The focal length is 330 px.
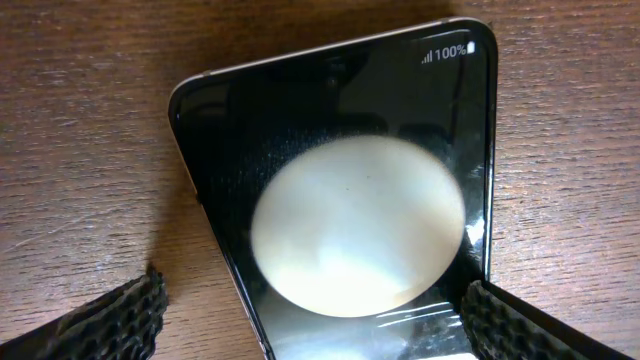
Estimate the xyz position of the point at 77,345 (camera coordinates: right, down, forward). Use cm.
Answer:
(-4.7, 3.2, 6.2)

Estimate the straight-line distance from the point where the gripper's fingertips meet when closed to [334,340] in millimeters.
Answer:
20

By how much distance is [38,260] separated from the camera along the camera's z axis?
90 mm

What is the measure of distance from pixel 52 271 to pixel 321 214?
0.079 metres

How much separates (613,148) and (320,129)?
8.2cm

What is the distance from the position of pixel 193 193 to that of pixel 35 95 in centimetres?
4.1

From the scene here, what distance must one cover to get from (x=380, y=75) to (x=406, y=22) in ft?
0.046

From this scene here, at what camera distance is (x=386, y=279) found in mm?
93

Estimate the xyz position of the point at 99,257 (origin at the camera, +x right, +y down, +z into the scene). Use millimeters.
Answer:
(-62, 22, 91)

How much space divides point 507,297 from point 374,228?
0.037 metres

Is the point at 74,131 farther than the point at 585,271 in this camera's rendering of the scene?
No

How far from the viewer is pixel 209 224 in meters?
0.089

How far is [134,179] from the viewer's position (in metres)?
0.082

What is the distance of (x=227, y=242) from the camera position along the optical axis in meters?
0.087

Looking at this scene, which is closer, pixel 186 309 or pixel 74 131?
pixel 74 131

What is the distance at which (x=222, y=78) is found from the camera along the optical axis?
2.74 inches

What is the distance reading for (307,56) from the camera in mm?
69

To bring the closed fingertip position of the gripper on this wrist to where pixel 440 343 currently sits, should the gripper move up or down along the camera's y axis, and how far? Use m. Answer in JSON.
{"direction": "down", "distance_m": 0.019}

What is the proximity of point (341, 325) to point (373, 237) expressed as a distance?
0.111 feet

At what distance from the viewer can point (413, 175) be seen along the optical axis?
0.267ft

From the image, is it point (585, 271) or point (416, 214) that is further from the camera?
point (585, 271)

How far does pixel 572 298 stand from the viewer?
111 mm

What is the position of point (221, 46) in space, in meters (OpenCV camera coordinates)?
(-0.022, -0.030, 0.072)

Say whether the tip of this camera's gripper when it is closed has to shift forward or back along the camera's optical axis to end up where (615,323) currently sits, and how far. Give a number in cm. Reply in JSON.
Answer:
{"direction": "forward", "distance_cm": 2.3}

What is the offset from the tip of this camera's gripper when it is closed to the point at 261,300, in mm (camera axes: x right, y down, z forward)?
(-16, 2, 0)
